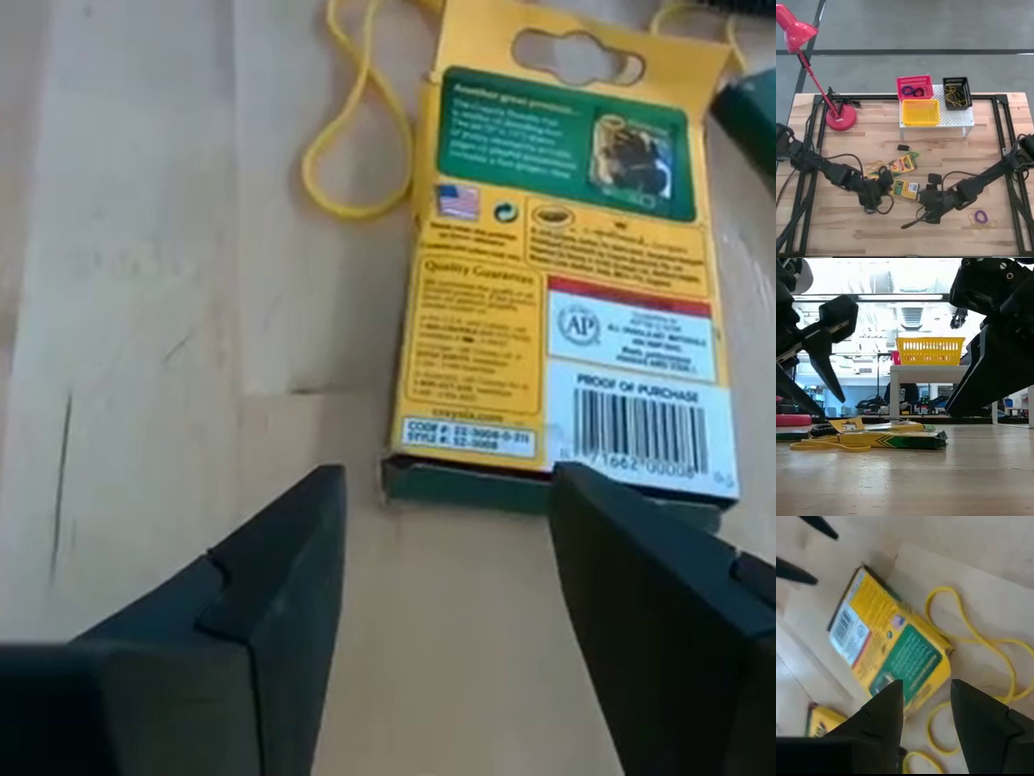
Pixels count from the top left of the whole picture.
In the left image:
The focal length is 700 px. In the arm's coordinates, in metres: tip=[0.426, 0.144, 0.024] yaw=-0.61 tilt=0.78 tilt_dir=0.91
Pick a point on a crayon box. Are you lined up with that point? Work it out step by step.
Crayon box: at (568, 285)
Where the gripper would land if lowered straight down: (444, 547)
Error right in the image: about 0.027 m
Error up in the image: about 0.053 m
Image right, in the arm's axes = (cos(yaw), sin(yaw)) = (cos(-0.61), sin(-0.61)) = (0.820, -0.573)
Image up, in the arm's axes = (-sin(yaw), cos(yaw)) = (0.573, 0.820)
Move = error right * image right + error up * image up = 0.027 * (0.820, -0.573) + 0.053 * (0.573, 0.820) = (0.053, 0.028) m
Target = tip + move = (0.426, 0.144) + (0.053, 0.028) = (0.479, 0.172) m
Length of the move = sqrt(0.053^2 + 0.028^2) = 0.060 m
Lined up (within 0.02 m)? 0.060 >= 0.02, so no
